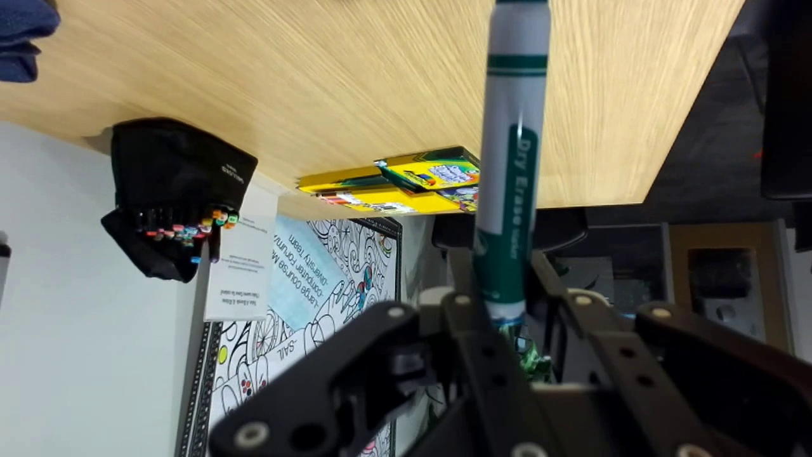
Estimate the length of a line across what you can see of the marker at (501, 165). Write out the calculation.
Real span ≈ 1.7 cm
Edge pixels: (480, 164), (538, 169)
Span in pixels = sqrt((538 - 480)^2 + (169 - 164)^2) = 58 px
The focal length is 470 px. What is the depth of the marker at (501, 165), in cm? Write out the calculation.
Depth = focal length * real span / span in pixels = 470 * 1.7 / 58 = 13.8 cm
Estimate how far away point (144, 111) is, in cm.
61.1
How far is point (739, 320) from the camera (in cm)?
400.7
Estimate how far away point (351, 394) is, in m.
0.098
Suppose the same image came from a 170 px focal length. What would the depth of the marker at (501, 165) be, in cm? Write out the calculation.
Depth = focal length * real span / span in pixels = 170 * 1.7 / 58 = 5.0 cm
